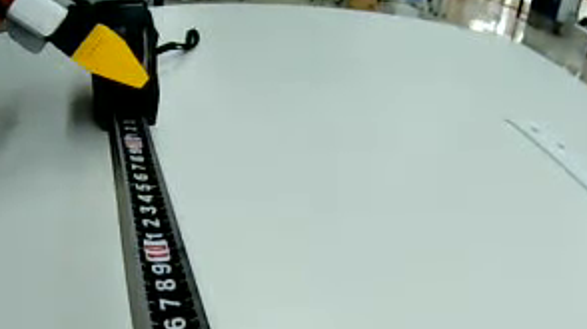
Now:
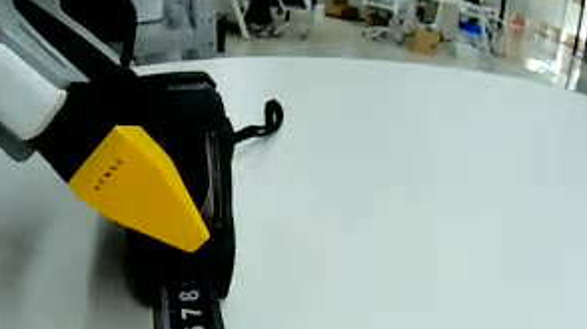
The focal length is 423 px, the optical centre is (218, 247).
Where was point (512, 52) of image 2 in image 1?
[454, 14]
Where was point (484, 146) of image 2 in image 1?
[360, 57]
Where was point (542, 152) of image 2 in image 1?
[415, 63]
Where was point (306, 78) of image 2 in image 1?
[222, 18]
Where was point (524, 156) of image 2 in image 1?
[395, 64]
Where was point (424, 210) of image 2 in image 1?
[293, 86]
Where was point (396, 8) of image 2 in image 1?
out of view
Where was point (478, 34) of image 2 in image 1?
out of view
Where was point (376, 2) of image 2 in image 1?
out of view
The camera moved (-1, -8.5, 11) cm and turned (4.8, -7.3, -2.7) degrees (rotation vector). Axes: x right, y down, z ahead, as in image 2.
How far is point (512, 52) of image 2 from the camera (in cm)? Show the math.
Match in image 1: (454, 14)
Lens distortion: too large to triangulate
Depth: about 356.4 cm
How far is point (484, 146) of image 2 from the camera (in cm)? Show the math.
Match in image 1: (360, 57)
Lens distortion: too large to triangulate
Depth: about 32.1 cm
